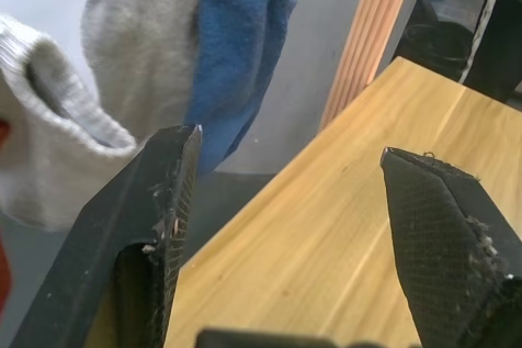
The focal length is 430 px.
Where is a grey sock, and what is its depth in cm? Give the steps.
Location: (139, 32)
Endpoints: (83, 39), (197, 43)
Apparent size = √((197 − 83)² + (43 − 39)²) = 114 px
Physical size ≈ 6.5 cm
Depth = focal length × physical size ÷ apparent size = 430 × 6.5 ÷ 114 = 24.5 cm
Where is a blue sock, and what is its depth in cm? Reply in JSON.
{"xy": [247, 2], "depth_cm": 22.9}
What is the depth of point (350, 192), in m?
0.403
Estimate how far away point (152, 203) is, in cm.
6.6
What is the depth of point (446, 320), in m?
0.070
